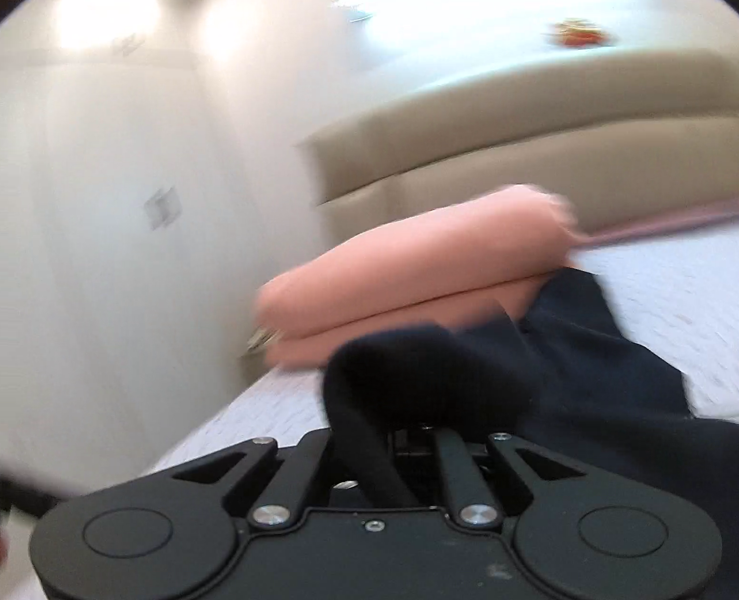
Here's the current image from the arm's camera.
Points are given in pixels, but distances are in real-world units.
The direct distance between the point at (x=260, y=463) and the point at (x=583, y=148) works out to 1122 millimetres.
The z-distance from the camera to the point at (x=223, y=78) is 1451 millimetres.
Measured from the camera, the point at (x=647, y=207) is 802 millimetres away.
Seen from the camera, the point at (x=305, y=82) lies at a depth of 1350 millimetres.
Looking through the camera, the point at (x=260, y=463) is about 77 millimetres away.
The depth of the point at (x=397, y=135) is 1059 millimetres.
From the lens, the point at (x=583, y=148) is about 838 millimetres away.
The direct distance between the point at (x=223, y=78) and the point at (x=305, y=82) works out to 507 millimetres.
